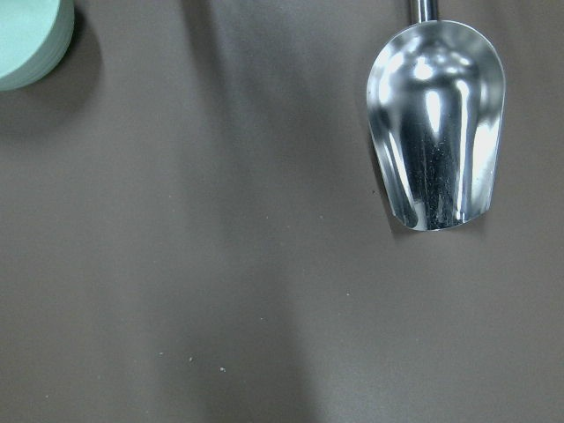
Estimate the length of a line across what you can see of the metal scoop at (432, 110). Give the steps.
True size ≈ 14.7 cm
Opposite edges: (419, 230), (443, 21)
Apparent size = √((443 - 419)² + (230 - 21)²) = 210 px
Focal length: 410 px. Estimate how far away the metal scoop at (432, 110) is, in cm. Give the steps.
Distance = focal length × true size / apparent size = 410 × 14.7 / 210 = 28.7 cm
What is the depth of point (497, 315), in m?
0.30
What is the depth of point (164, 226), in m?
0.33
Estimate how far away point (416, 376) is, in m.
0.31
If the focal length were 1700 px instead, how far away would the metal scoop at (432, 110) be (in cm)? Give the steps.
Distance = focal length × true size / apparent size = 1700 × 14.7 / 210 = 119.0 cm
